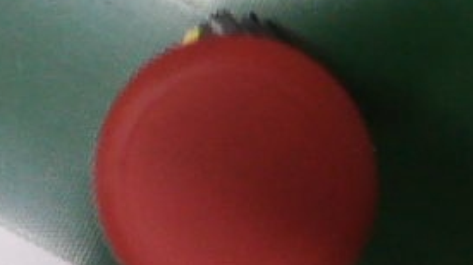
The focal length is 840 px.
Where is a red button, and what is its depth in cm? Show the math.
Position in the image: (236, 172)
Edge pixels: (95, 182), (375, 182)
Size in pixels = 375 - 95 = 280 px
Real size ≈ 4.4 cm
Distance from the camera = focal length · real size / size in pixels = 840 · 4.4 / 280 = 13.2 cm
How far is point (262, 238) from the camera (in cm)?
12.8
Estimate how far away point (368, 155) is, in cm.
13.3
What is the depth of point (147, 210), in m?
0.130
